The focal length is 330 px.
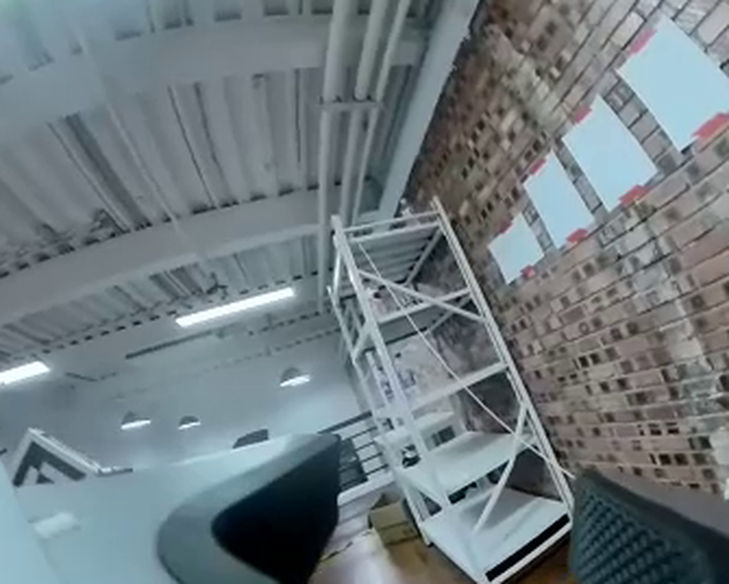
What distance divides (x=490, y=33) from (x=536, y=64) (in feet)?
1.002

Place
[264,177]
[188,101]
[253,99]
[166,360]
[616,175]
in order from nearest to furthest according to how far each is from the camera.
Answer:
[616,175]
[188,101]
[253,99]
[264,177]
[166,360]

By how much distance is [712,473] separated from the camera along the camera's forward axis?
0.573m

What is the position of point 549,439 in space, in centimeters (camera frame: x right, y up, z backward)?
(88.0, -74.7, -137.0)

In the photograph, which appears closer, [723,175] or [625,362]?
[723,175]

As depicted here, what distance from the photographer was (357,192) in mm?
2519

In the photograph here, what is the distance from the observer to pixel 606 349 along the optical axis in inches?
37.00

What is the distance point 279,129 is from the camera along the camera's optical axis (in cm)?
223.5

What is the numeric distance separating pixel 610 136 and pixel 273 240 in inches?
103.67

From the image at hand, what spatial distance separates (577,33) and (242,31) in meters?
1.503

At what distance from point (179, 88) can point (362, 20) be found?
1.104 metres

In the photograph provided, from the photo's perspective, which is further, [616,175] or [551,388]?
[551,388]

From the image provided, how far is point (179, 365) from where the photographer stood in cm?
516.7

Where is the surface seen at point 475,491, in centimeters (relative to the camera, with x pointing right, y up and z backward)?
(77.0, -152.3, -216.5)

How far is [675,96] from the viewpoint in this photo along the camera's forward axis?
0.499m

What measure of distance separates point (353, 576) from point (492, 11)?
3284 mm

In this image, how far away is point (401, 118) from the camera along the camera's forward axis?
202.6cm

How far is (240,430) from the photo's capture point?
16.757 feet

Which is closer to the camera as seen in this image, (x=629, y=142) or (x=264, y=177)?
(x=629, y=142)

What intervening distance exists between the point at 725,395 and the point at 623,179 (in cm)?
69.8

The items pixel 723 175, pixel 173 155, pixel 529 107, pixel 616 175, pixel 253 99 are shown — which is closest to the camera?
pixel 723 175

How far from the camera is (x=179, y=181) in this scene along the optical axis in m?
2.386

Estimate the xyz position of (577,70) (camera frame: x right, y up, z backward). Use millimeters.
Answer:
(621, 697, -750)
